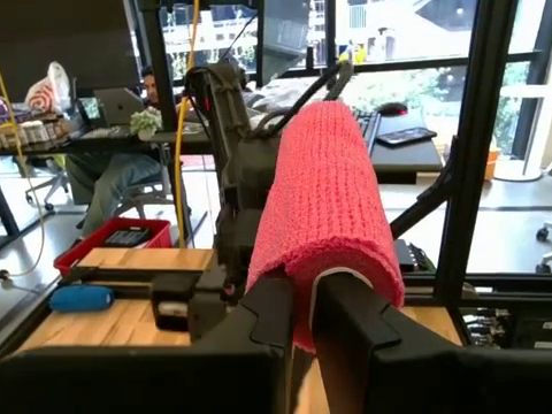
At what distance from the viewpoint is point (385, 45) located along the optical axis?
10.754 ft

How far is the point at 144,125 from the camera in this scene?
203.7 cm

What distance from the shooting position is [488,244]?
228.8cm

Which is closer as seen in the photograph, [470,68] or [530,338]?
[470,68]

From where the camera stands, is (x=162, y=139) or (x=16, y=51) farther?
(x=16, y=51)

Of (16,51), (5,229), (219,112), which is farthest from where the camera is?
(16,51)

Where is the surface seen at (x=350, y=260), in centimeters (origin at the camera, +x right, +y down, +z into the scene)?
(1.8, 1.3, 9.2)

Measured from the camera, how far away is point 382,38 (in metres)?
3.263

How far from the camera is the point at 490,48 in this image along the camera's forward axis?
483mm

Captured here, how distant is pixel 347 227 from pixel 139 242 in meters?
2.428

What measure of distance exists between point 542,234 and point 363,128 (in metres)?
1.766

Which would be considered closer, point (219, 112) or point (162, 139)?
point (219, 112)

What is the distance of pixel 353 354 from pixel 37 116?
9.509 ft

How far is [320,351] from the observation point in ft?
0.289

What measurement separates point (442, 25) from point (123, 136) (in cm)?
274.3

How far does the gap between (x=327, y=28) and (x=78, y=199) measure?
2513 millimetres

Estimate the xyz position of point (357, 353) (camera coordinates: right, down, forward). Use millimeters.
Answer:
(14, 25, 62)

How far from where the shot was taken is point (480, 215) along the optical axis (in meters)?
2.615

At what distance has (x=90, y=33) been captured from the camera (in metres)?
3.222

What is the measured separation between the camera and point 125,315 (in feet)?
2.296

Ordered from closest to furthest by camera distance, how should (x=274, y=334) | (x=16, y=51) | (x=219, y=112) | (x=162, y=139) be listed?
(x=274, y=334) < (x=219, y=112) < (x=162, y=139) < (x=16, y=51)

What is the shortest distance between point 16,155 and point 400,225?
234.9cm

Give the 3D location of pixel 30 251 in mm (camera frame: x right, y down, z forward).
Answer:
(-1899, 342, 2763)
